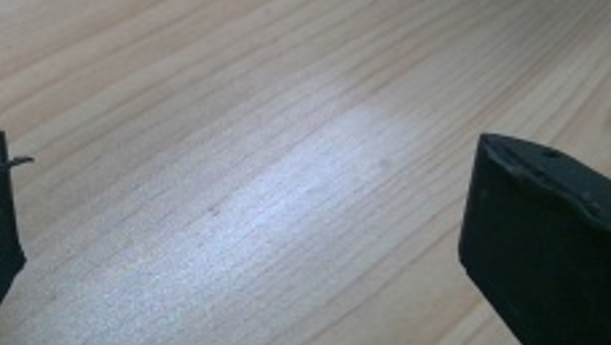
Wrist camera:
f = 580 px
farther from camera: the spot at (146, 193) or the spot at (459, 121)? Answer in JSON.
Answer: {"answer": "spot at (459, 121)"}
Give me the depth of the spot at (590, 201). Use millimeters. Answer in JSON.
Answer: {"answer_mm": 82}
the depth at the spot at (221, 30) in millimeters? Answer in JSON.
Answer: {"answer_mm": 203}
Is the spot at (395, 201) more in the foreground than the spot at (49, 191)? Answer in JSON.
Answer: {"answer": false}
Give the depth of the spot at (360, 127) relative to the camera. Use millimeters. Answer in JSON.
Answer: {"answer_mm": 193}
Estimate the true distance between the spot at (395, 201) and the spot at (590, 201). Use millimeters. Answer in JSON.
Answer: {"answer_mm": 99}
